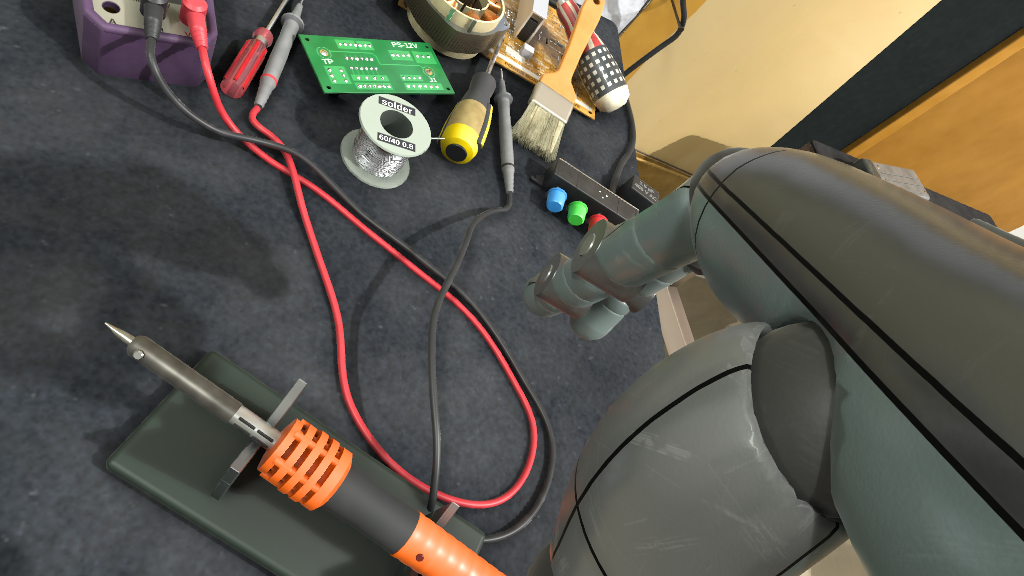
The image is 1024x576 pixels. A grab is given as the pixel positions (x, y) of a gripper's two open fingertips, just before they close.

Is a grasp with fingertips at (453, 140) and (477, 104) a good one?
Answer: No

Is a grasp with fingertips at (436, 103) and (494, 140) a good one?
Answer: Yes

